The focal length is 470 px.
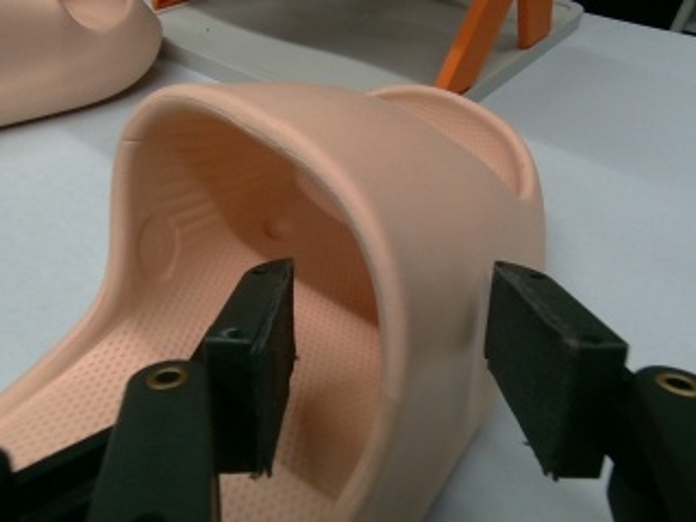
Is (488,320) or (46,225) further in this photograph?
(46,225)

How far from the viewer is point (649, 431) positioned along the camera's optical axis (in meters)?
0.057

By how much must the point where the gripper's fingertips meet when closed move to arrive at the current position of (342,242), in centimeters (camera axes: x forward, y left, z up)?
(5.9, 1.0, 1.3)

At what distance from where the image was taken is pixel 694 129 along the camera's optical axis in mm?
257

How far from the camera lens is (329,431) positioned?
12.5cm

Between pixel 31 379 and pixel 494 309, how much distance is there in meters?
0.120

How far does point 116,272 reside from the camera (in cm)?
12.7

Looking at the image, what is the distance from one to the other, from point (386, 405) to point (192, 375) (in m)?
0.035

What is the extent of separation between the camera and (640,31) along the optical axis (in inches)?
14.25

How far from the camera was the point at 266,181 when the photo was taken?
15.9 centimetres

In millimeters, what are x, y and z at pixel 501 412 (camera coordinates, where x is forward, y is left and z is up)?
(131, -42, -42)

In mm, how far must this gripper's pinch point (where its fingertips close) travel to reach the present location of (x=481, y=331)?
25

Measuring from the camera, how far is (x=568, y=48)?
0.333 meters

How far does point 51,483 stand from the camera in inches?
2.38

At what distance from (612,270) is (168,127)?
162mm

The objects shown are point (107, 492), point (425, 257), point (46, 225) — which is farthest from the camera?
point (46, 225)

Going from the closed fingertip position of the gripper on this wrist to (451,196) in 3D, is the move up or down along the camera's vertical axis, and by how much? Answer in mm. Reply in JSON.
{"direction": "up", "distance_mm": 19}

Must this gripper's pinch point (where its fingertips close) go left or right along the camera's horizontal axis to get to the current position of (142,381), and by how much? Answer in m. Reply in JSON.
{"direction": "left", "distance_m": 0.037}

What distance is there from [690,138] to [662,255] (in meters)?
0.107

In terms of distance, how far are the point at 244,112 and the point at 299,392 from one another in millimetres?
75

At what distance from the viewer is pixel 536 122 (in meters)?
0.258

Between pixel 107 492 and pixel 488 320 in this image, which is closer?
pixel 107 492

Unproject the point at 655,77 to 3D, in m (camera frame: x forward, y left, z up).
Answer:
(0.303, -0.198, 0.118)

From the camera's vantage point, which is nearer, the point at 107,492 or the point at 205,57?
the point at 107,492

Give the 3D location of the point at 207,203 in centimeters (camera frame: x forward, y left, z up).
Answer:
(14.1, 4.2, 1.7)

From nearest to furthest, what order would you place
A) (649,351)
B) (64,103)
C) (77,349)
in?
(77,349) < (649,351) < (64,103)

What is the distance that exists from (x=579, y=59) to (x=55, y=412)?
1.163 feet
